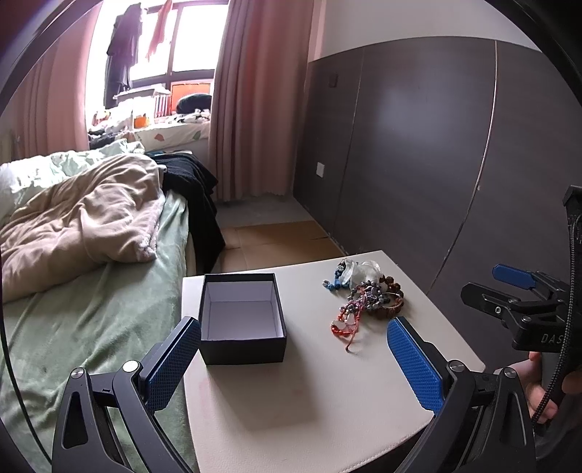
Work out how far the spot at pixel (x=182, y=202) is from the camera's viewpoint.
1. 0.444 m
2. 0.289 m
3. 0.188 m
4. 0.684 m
4.
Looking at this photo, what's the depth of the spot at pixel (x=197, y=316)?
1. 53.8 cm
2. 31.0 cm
2.
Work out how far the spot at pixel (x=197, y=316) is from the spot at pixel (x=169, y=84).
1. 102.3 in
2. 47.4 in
1.
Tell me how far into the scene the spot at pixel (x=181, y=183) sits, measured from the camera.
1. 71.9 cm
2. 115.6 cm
1.
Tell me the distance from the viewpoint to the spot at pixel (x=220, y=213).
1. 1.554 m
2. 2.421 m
1.
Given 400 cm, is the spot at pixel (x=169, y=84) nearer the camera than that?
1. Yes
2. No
1.
